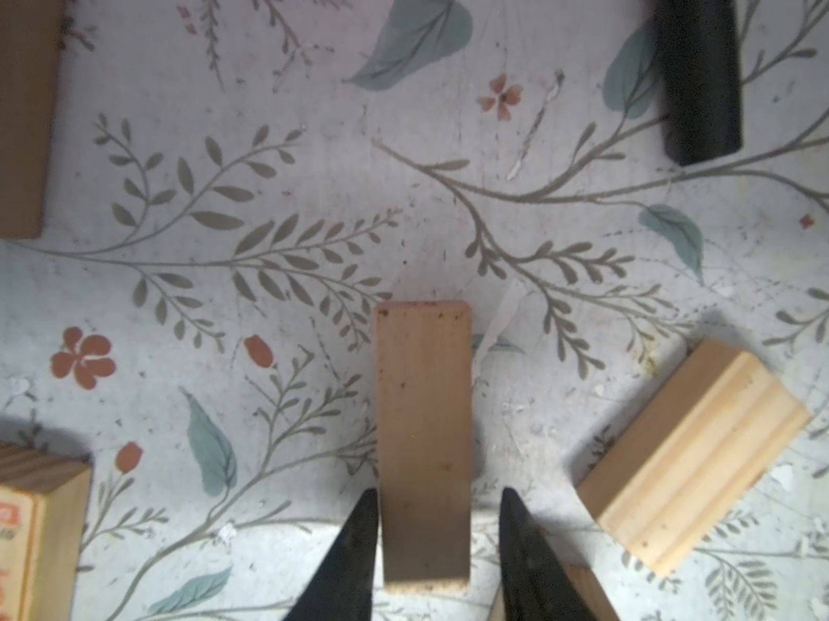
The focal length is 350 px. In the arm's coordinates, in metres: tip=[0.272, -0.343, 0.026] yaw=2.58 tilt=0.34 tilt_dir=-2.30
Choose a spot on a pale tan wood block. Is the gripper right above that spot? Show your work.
Pale tan wood block: pixel (422, 330)
Going straight down, the gripper lands at: (435, 512)
Error right in the image ≈ -0.003 m
Error up in the image ≈ 0.048 m
Image right, in the arm's axes = (cos(yaw), sin(yaw)) = (cos(2.58), sin(2.58)) = (-0.846, 0.533)
Image up, in the arm's axes = (-sin(yaw), cos(yaw)) = (-0.533, -0.846)
Move = error right × image right + error up × image up = -0.003 × (-0.846, 0.533) + 0.048 × (-0.533, -0.846) = (-0.023, -0.042) m
Target = tip + move = (0.272, -0.343) + (-0.023, -0.042) = (0.249, -0.385) m
Length of the move = √((-0.023)² + (-0.042)²) = 0.048 m
Lined up (within 0.02 m)? 0.048 ≥ 0.02, so no
